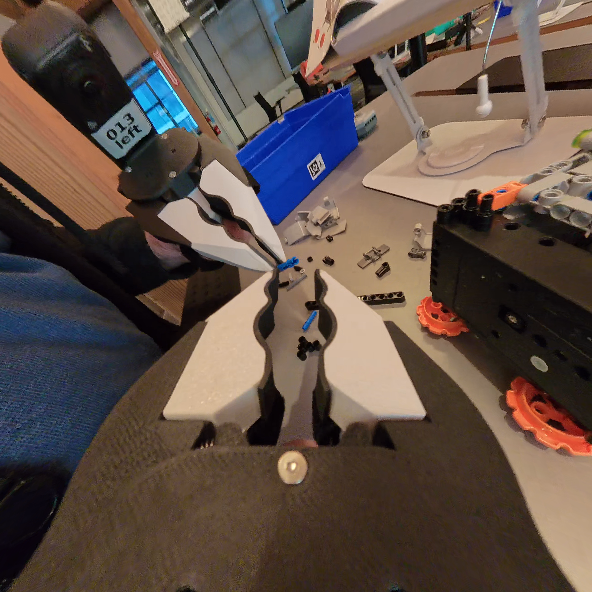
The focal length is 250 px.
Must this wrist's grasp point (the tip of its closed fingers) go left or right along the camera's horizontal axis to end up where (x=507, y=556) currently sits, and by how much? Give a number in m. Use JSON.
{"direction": "right", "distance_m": 0.033}

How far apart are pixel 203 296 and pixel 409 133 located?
461 mm

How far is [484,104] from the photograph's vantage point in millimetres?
187

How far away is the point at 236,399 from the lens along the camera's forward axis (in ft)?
0.217

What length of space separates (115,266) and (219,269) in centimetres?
15.5

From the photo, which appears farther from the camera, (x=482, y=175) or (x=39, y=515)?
(x=482, y=175)

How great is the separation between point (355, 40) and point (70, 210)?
67.0cm

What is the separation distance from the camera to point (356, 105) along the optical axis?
3.550 meters

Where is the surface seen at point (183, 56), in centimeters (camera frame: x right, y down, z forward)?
(-223.2, -475.4, 493.2)

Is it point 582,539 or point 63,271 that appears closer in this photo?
point 582,539

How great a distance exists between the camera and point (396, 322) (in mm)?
219

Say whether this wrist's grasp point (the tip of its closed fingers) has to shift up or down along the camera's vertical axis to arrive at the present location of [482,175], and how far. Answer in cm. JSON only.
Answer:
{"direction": "up", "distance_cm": 12.1}

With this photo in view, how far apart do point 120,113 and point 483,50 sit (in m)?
0.763

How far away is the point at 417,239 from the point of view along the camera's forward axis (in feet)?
0.833

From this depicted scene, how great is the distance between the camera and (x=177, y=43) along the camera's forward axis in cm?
481.7

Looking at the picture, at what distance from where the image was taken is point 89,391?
7.43 inches

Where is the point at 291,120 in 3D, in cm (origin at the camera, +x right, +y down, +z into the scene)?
(-1.2, -43.0, 60.9)

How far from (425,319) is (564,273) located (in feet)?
0.344

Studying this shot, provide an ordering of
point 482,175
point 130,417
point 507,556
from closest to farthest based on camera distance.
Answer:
point 507,556 → point 130,417 → point 482,175

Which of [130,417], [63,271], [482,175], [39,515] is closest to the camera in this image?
[130,417]

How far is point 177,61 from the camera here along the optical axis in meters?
4.802

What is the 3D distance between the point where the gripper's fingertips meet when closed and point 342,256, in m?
0.177

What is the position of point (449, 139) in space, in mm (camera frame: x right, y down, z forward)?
(223, -228, 361)

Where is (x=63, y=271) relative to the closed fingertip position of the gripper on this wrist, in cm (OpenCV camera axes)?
(-21.0, -0.7, 7.0)

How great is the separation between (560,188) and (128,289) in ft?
1.264

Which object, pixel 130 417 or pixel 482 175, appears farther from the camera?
pixel 482 175

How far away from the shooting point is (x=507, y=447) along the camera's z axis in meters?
0.138
